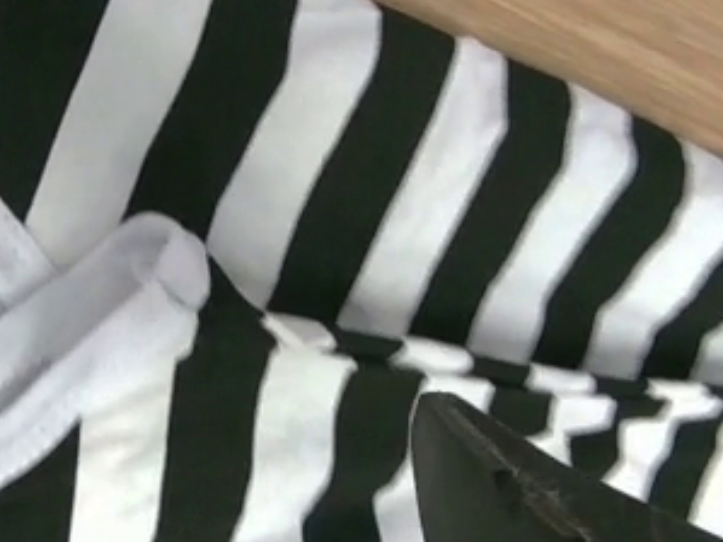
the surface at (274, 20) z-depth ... 0.202 m
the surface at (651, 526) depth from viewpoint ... 0.093 m
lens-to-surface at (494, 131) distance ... 0.228 m
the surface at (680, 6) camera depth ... 0.248 m
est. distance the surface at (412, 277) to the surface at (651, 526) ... 0.144 m
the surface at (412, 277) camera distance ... 0.235 m
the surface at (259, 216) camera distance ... 0.214 m
